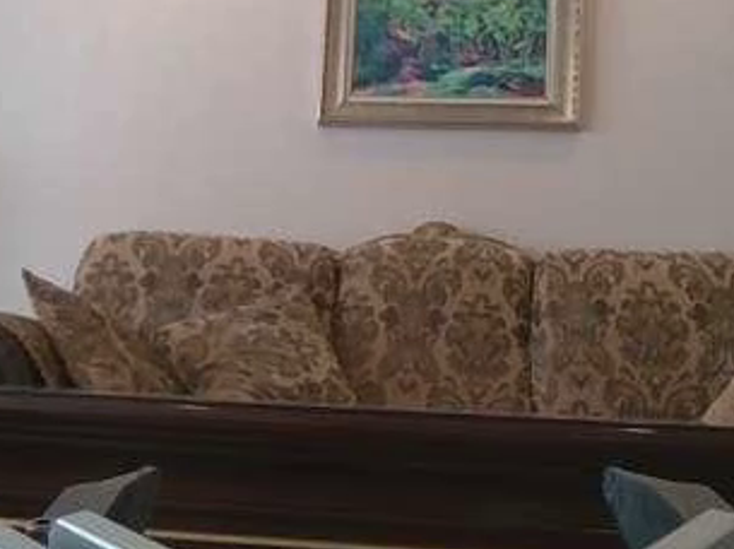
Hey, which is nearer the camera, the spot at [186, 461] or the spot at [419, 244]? The spot at [186, 461].
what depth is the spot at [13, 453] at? Approximately 74 cm.
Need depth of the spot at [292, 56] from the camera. Approximately 294 cm.
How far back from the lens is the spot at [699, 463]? Approximately 67 cm.
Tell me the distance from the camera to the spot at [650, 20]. Approximately 286 cm.
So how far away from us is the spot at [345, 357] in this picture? Approximately 247 cm.
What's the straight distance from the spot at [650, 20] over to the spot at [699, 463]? Approximately 244 cm.
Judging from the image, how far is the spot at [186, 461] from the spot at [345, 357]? Approximately 175 cm.
